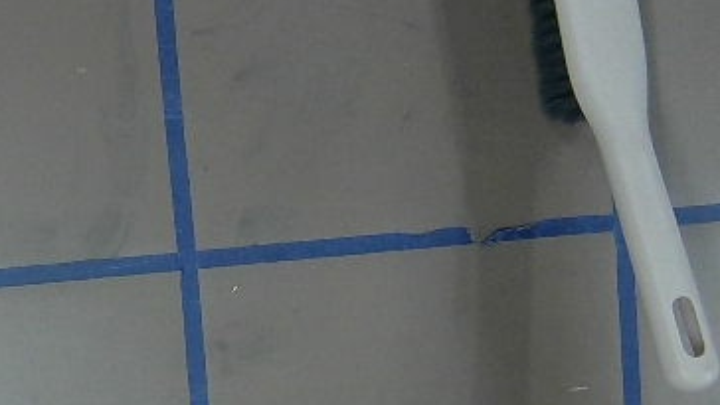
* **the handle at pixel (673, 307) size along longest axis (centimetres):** 12
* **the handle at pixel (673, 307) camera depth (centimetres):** 42
